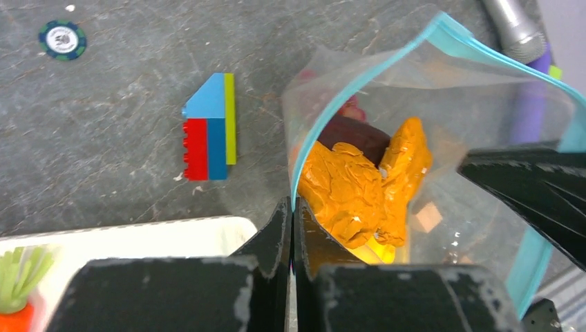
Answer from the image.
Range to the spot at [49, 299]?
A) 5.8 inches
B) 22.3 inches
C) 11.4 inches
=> C
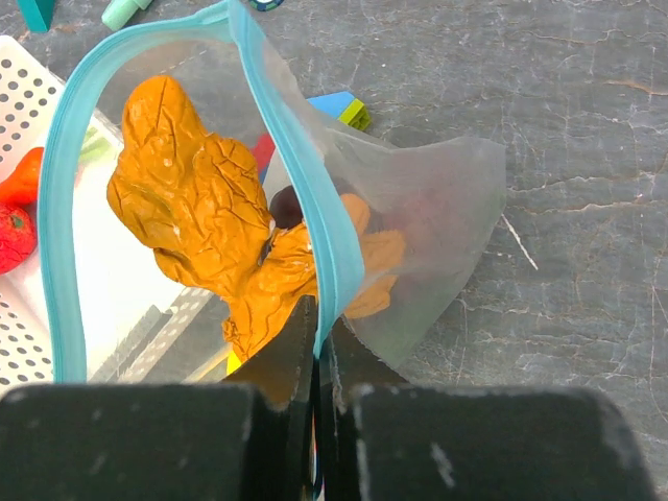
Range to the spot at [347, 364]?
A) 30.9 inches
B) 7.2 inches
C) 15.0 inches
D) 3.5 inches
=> D
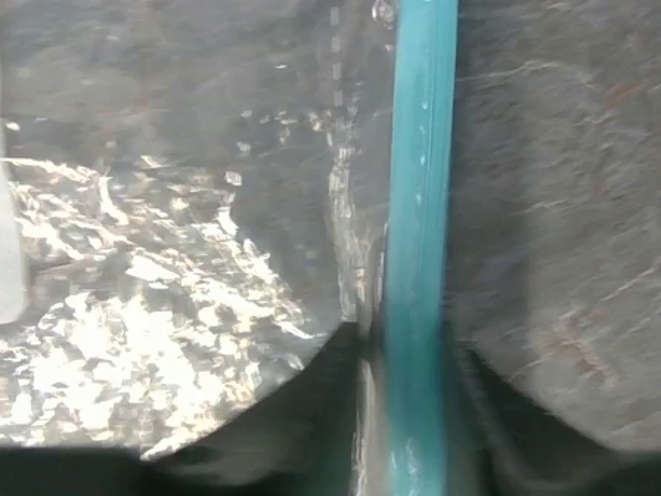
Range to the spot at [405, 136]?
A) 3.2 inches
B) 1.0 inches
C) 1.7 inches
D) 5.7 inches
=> D
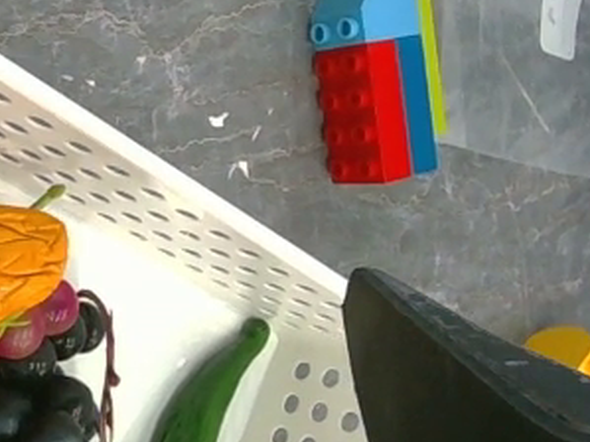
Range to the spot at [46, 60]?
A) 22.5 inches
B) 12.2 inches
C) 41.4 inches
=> B
